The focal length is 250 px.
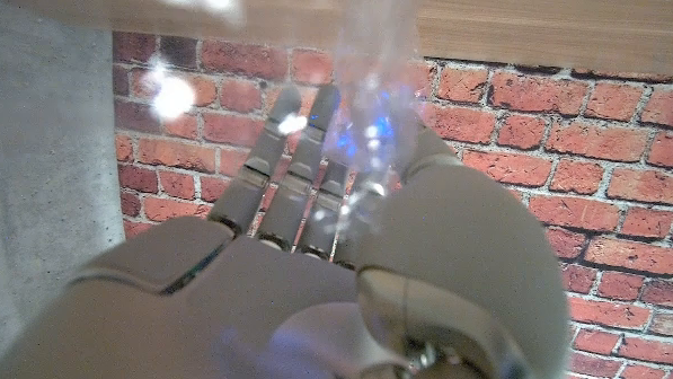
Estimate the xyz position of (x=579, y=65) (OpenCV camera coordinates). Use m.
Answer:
(0.426, -0.200, 0.450)

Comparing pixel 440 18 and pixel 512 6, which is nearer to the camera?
pixel 512 6

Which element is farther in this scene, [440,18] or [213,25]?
[213,25]

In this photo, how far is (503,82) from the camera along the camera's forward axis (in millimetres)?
486

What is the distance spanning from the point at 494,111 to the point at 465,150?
0.085 metres

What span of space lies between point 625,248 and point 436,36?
0.581 meters

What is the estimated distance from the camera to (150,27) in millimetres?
483

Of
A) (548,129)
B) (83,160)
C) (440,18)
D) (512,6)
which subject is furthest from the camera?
(83,160)

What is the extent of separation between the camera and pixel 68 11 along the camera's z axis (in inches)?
17.50

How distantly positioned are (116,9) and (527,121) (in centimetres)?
75.5

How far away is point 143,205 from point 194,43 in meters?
0.388

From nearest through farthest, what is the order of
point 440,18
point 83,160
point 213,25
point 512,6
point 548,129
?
1. point 512,6
2. point 440,18
3. point 213,25
4. point 548,129
5. point 83,160

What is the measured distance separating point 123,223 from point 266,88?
514 millimetres

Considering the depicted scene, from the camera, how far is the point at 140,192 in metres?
0.620

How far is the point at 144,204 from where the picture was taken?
0.627 metres

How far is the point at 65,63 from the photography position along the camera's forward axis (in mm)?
524

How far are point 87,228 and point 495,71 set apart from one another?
3.223 ft

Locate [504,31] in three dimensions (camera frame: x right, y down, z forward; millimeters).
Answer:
(224, -195, 341)

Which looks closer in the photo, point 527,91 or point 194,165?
point 527,91

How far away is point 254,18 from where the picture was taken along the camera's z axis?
0.388 m

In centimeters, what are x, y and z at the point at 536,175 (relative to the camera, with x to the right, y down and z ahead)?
(40.5, -2.6, 51.7)

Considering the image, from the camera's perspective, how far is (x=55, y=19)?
0.493m

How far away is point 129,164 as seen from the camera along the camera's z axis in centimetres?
60.4
